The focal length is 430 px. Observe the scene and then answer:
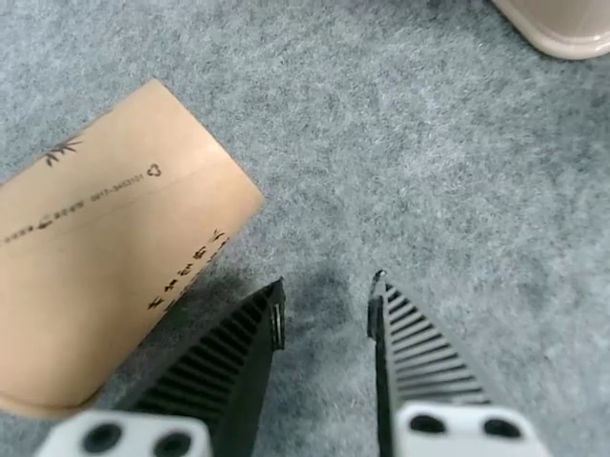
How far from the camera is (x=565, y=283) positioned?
5.05 inches

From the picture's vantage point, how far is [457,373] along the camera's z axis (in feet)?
0.282

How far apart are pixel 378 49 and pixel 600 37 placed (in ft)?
0.230

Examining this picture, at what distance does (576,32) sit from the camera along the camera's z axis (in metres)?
0.129

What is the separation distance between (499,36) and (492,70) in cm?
1.3

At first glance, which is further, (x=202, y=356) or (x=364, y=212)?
(x=364, y=212)

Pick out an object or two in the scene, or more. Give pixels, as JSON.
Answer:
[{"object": "lone cup", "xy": [104, 256]}, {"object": "toppled brown paper cup", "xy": [104, 276]}]

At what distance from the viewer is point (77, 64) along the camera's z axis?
7.92 inches

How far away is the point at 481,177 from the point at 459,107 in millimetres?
26

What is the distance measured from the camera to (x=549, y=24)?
13.7 centimetres

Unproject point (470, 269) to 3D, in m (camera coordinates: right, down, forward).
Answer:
(0.052, 0.013, 0.136)

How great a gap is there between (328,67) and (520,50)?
6.7cm

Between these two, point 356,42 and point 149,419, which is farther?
point 356,42

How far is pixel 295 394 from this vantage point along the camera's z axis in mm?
142

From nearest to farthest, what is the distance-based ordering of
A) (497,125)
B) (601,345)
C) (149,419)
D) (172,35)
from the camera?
(149,419) → (601,345) → (497,125) → (172,35)

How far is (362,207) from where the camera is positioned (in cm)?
15.0

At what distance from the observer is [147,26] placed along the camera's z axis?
195 mm

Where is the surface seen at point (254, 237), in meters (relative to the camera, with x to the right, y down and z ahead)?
(-0.019, 0.004, 0.158)
